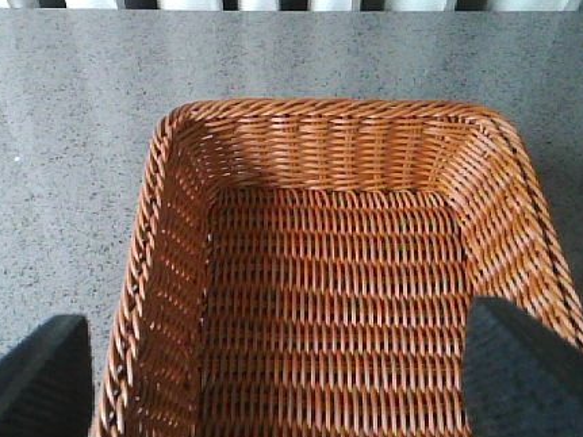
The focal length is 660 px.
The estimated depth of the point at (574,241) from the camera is 46.3cm.
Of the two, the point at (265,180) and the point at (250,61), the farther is the point at (250,61).
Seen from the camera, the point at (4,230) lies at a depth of 46.6cm.
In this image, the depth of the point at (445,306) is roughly 41.7cm.
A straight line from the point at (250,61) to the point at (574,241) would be 30.9cm long.
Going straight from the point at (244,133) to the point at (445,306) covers 17.7cm.
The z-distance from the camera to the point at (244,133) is 46.0cm.
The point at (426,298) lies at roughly 42.1cm from the camera.
